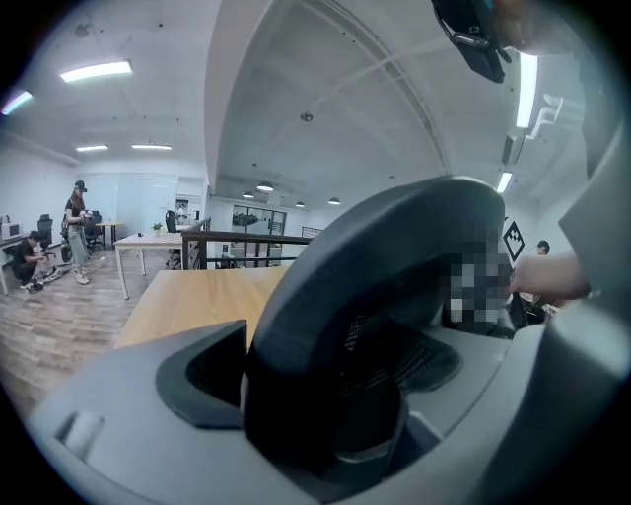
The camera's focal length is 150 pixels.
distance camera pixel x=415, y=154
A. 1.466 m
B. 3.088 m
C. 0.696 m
B
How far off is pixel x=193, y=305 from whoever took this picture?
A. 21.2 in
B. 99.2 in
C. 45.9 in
A
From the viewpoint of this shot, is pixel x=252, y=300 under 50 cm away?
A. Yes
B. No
B
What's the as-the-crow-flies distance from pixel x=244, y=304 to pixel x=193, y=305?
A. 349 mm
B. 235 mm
B
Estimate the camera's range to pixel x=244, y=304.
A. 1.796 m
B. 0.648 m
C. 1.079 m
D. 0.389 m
B
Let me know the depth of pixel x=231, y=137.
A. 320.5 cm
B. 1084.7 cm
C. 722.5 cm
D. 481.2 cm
A
